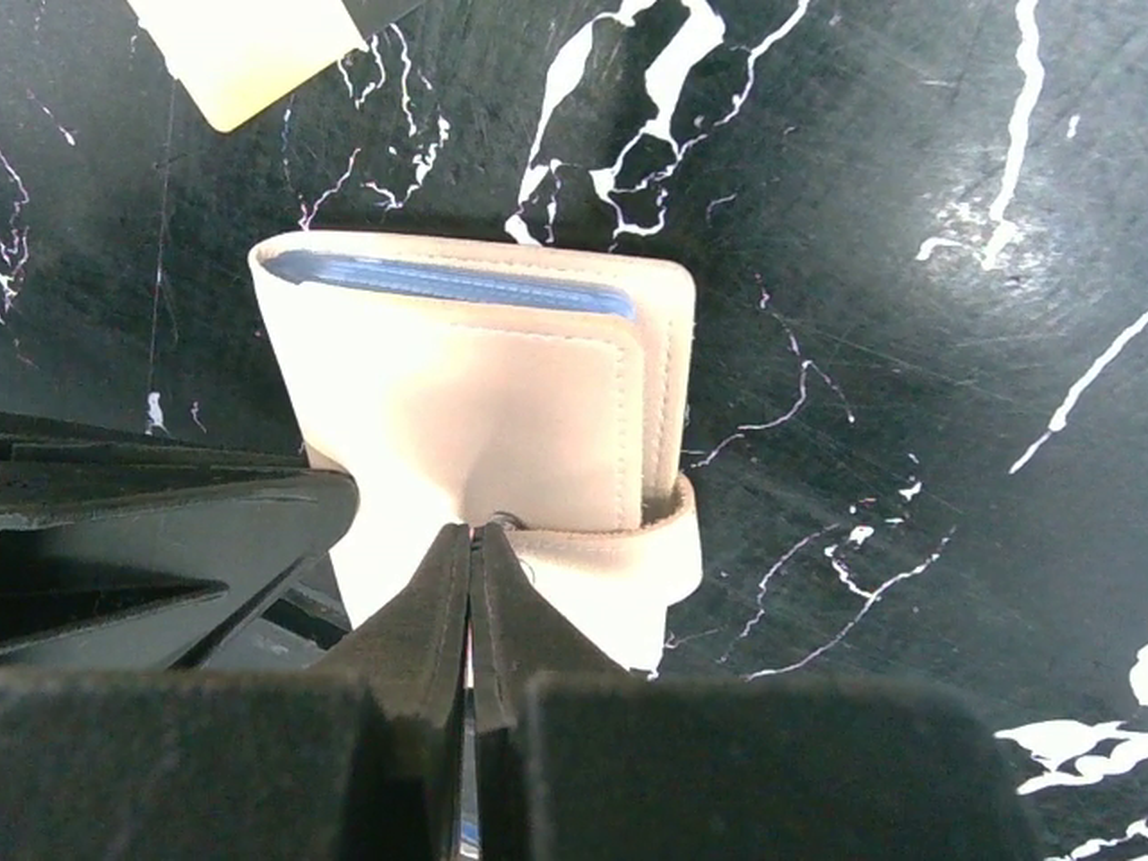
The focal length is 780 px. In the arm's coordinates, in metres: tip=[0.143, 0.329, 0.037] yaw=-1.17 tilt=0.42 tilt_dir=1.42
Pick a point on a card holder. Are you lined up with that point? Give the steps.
Card holder: at (487, 359)
Going straight down, the gripper lands at: (489, 500)
Gap right in the image ≈ -0.002 m
Gap up in the image ≈ 0.032 m
Image right, in the arm's axes = (cos(yaw), sin(yaw)) = (cos(-1.17), sin(-1.17)) = (0.390, -0.921)
Image up, in the arm's axes = (-sin(yaw), cos(yaw)) = (0.921, 0.390)
Move = gap right · image right + gap up · image up = -0.002 · (0.390, -0.921) + 0.032 · (0.921, 0.390) = (0.029, 0.014) m
New position = tip + move = (0.143, 0.329) + (0.029, 0.014) = (0.172, 0.343) m
Length of the move = √(0.029² + 0.014²) = 0.032 m
Lined up (within 0.02 m)? 0.032 ≥ 0.02, so no
